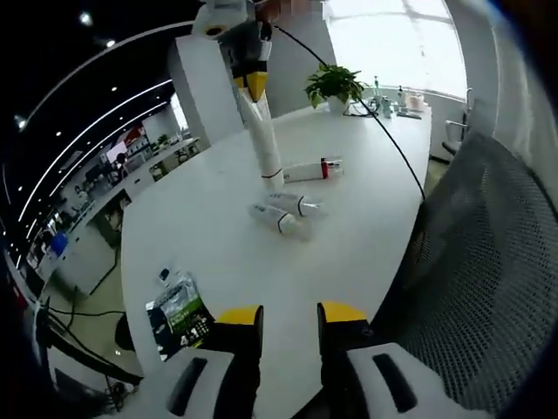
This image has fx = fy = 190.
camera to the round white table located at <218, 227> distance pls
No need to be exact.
Its depth is about 356 mm.
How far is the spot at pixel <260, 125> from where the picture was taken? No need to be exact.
Close to 248 mm.
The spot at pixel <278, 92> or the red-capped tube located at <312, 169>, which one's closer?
Going with the red-capped tube located at <312, 169>.
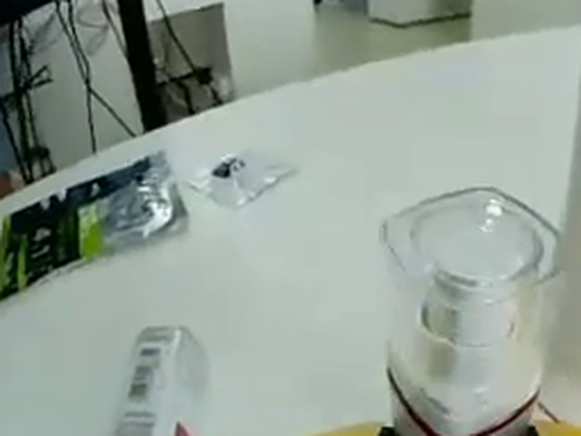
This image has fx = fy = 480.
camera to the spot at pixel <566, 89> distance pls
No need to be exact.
Its depth is about 421 mm.
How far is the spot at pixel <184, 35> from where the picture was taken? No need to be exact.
Close to 2030 mm.
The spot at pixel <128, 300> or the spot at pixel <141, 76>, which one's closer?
Going with the spot at pixel <128, 300>.
